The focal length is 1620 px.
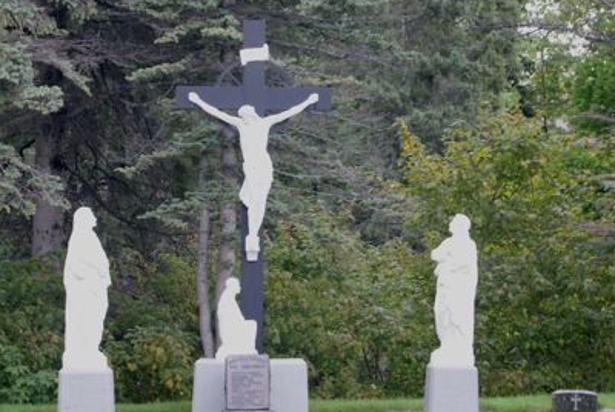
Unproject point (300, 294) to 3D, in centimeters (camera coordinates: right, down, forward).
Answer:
(-12, 157, 2884)

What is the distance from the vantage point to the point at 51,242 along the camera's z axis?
29190 mm

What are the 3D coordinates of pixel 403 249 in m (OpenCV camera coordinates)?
(1.85, 0.85, 31.38)

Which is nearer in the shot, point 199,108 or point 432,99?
point 199,108

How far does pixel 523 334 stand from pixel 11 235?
9.60 m

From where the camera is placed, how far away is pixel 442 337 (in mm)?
22105

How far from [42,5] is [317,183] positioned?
5.47m

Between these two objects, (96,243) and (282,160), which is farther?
(282,160)

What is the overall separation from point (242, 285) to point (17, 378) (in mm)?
6116

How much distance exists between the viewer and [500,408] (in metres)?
24.1

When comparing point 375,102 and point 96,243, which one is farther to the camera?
point 375,102

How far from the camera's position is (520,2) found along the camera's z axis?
130 ft

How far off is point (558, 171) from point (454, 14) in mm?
6400

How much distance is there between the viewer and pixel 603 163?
30576 millimetres

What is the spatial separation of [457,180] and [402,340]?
307 cm

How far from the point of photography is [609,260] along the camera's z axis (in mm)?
27701

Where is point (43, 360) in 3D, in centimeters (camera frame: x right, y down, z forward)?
(-439, 257, 2692)

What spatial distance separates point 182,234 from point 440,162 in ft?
16.2

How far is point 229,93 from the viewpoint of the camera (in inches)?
889

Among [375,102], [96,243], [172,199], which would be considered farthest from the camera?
[375,102]

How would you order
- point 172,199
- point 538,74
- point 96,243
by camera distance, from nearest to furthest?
1. point 96,243
2. point 172,199
3. point 538,74

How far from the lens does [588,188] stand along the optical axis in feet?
97.6

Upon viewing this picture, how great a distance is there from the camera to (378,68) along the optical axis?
35.9 metres
